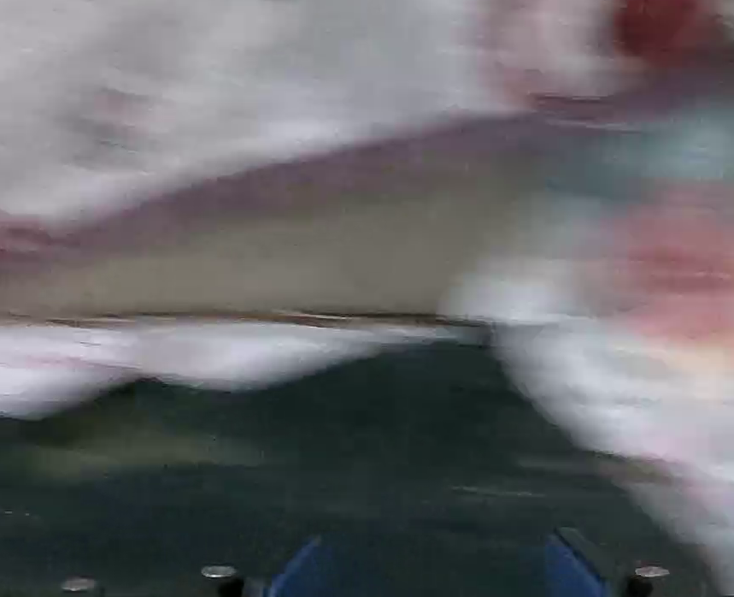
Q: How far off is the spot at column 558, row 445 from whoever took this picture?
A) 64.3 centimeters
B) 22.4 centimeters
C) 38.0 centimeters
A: C)
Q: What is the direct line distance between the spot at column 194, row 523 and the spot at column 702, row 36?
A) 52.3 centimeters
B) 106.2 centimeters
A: A)
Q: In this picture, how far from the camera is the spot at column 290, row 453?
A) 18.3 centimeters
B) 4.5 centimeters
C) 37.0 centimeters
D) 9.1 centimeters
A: C)
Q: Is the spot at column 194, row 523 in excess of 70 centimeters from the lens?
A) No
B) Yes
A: A)
